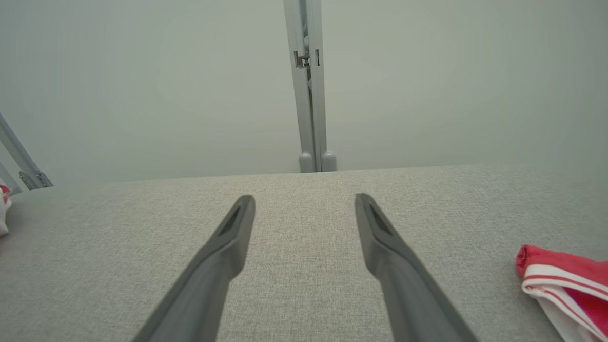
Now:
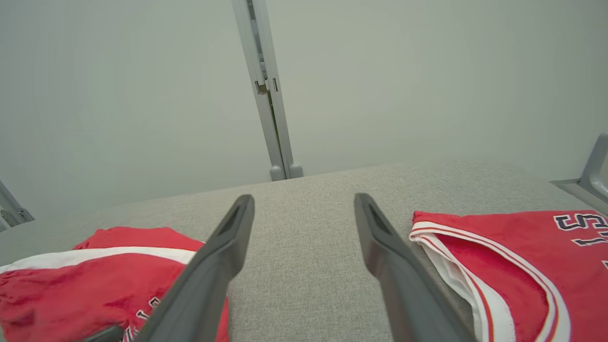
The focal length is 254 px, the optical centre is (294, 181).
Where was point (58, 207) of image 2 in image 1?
[75, 174]
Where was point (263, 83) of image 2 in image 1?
[303, 55]
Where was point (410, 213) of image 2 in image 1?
[506, 242]
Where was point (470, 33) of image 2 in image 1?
[565, 13]
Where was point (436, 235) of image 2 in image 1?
[565, 289]
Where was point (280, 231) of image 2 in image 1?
[323, 245]
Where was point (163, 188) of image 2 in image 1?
[183, 165]
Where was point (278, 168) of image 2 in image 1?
[309, 155]
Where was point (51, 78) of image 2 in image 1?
[71, 34]
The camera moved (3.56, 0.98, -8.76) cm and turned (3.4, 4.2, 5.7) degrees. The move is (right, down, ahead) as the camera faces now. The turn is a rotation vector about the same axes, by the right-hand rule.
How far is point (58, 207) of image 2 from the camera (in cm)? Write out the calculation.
Match in image 1: (75, 174)
Lens distortion: too large to triangulate
Estimated depth ≈ 91.3 cm
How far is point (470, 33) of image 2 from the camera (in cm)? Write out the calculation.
Match in image 1: (565, 13)
Lens distortion: too large to triangulate
Estimated depth ≈ 62.3 cm
